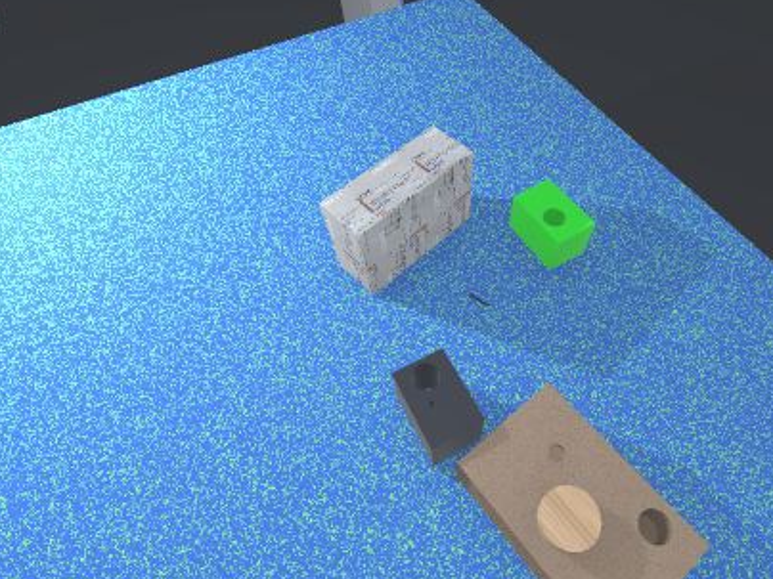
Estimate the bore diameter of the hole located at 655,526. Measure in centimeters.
3.0 centimetres
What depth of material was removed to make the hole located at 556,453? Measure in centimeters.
0.5 centimetres
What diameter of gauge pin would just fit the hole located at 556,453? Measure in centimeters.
1.7 centimetres
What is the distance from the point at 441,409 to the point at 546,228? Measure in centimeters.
28.0 centimetres
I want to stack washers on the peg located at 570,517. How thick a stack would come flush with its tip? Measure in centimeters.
1.5 centimetres
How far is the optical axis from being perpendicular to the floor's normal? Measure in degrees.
58°
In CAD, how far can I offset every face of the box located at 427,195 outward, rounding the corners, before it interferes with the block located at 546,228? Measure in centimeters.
5.9 centimetres
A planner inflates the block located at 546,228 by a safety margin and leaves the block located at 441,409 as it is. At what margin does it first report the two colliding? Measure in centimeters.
21.2 centimetres
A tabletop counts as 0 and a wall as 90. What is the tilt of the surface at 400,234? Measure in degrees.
90°
